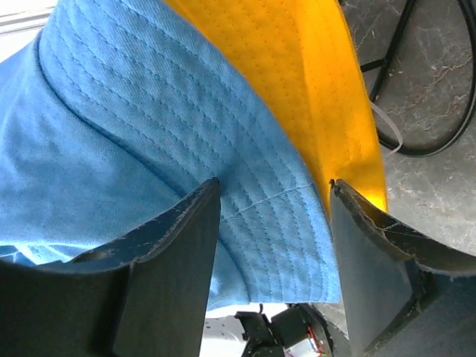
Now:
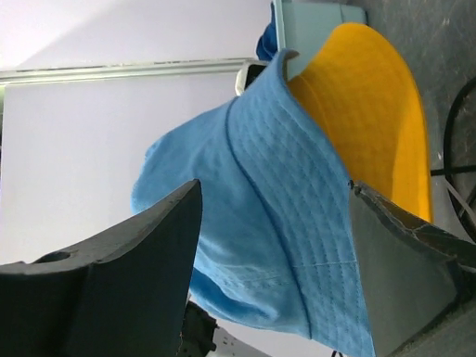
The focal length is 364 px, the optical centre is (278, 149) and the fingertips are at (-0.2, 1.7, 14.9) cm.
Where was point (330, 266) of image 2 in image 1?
[257, 206]
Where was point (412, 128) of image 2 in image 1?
[320, 11]
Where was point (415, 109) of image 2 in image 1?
out of view
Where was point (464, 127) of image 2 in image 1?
[349, 24]
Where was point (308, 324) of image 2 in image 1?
[245, 286]
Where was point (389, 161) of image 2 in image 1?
[298, 63]
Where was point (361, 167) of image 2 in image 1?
[264, 78]
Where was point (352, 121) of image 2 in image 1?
[234, 20]
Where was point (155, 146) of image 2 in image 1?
out of view
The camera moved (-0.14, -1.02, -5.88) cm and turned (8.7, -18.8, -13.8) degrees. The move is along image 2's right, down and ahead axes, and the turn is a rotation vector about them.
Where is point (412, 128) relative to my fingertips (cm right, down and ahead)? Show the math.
Same point in image 1: (320, 11)
Lens distortion: small
Without the rotation = (320, 11) rotated by (-8.7, 18.8, 13.8) degrees = (473, 89)
Disparity in x = 473 − 412 = 61 px
Pixels from centre = 473 − 278 = 195 px
Depth = (focal length × move right − pixels from centre × move ahead) ÷ disparity = (364 × (-0.14) − 195 × (-5.88)) ÷ 61 = (-50.96 − (-1146.6)) ÷ 61 = 1095.64 ÷ 61 = 18.0 cm
Right of the camera = (x − centre x) × depth ÷ focal length = (412 − 278) × 18.0 ÷ 364 = 6.6 cm
Down from the camera = (y − centre y) × depth ÷ focal length = (128 − 149) × 18.0 ÷ 364 = -1.0 cm
Offset = (right, down, depth) − fingertips = (6.6, -1.0, 18.0) − (-0.2, 1.7, 14.9) = (6.8, -2.7, 3.1) cm
Is that point where the fingertips would close? no
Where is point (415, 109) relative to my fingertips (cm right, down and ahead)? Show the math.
Same point in image 1: out of view, so can't triangulate
Depth ≈ 18.6 cm
Right of the camera = (x − centre x) × depth ÷ focal length = (415 − 278) × 18.6 ÷ 364 = 7.0 cm
Down from the camera = (y − centre y) × depth ÷ focal length = (109 − 149) × 18.6 ÷ 364 = -2.0 cm
Offset = (right, down, depth) − fingertips = (7.0, -2.0, 18.6) − (-0.2, 1.7, 14.9) = (7.2, -3.7, 3.7) cm
Is that point where the fingertips would close? no
